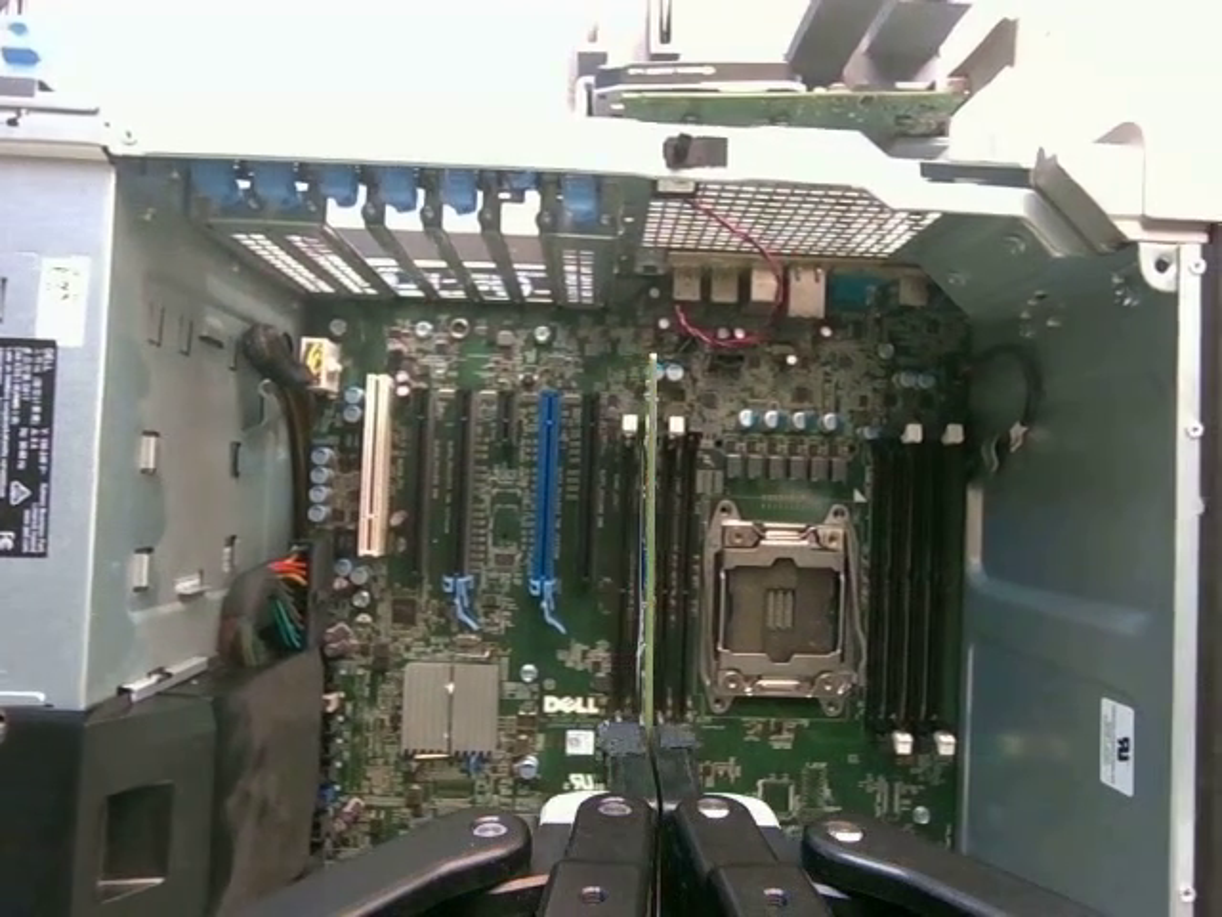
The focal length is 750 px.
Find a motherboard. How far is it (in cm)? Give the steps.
Position in the image: (600, 516)
Endpoints: (334, 570), (960, 555)
Size in pixels = sqrt((960 - 334)^2 + (570 - 555)^2) = 626 px
True size: about 30.4 cm
Depth = focal length * true size / size in pixels = 750 * 30.4 / 626 = 36.4 cm
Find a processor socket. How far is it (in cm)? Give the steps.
Position in the image: (778, 597)
Endpoints: (779, 696), (785, 524)
Size in pixels = sqrt((785 - 779)^2 + (696 - 524)^2) = 172 px
True size: about 8.3 cm
Depth = focal length * true size / size in pixels = 750 * 8.3 / 172 = 36.2 cm
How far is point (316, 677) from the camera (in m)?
0.329
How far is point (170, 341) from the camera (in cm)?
25.7
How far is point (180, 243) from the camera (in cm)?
25.8
